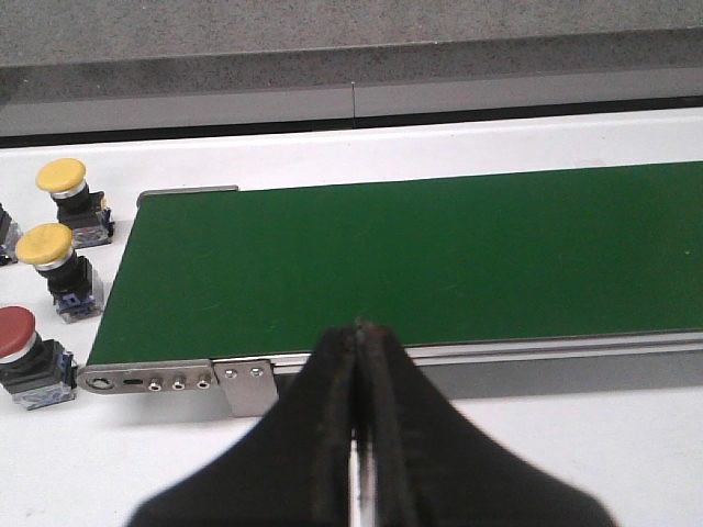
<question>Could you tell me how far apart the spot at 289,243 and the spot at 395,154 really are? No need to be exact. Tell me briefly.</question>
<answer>About 8 inches apart.</answer>
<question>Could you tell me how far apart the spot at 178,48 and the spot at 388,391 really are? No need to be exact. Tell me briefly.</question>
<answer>About 20 inches apart.</answer>
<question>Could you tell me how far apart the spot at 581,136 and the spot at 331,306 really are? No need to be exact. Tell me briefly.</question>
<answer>About 14 inches apart.</answer>
